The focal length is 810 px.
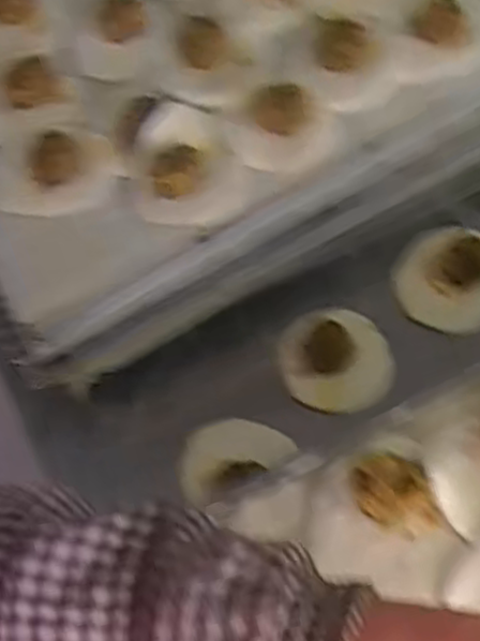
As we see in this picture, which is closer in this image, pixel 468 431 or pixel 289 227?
pixel 468 431

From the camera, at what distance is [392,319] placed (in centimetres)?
76.0

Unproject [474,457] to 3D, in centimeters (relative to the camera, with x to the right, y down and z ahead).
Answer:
(13.4, 7.8, 45.0)

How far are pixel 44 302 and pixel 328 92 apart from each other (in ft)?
0.89

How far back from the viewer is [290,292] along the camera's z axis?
0.71 meters

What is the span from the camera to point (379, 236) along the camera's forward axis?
2.372 ft

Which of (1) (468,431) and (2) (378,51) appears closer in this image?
(1) (468,431)

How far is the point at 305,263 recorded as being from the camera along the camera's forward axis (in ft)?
2.31

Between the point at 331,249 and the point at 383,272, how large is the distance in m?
0.07

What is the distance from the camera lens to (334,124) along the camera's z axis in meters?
0.68

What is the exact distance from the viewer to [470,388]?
0.48m

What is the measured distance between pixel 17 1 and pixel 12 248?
228mm

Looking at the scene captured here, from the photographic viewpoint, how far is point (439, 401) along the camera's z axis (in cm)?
48.2

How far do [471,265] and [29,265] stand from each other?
0.35 meters

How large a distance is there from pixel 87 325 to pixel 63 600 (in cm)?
37.2

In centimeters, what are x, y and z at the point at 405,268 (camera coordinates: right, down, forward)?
(14.0, -4.1, 69.5)

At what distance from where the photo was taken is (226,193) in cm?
64.7

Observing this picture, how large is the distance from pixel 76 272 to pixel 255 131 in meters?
0.17

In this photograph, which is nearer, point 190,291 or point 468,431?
point 468,431

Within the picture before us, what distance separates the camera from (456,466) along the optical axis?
1.471ft

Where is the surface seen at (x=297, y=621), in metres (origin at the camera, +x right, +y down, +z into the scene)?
(0.018, 0.096, 0.248)
